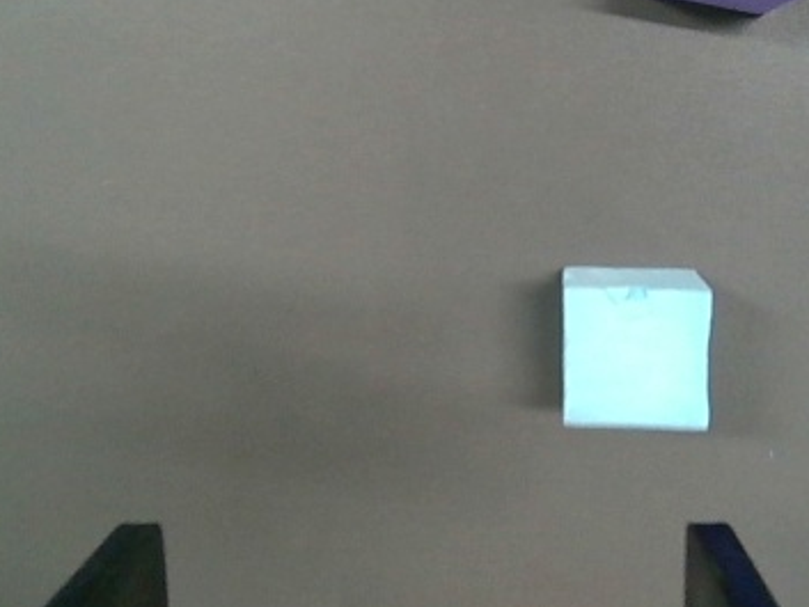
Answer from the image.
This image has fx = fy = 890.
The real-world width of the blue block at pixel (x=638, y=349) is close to 63 mm.
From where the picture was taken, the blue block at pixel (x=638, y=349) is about 386 mm away.
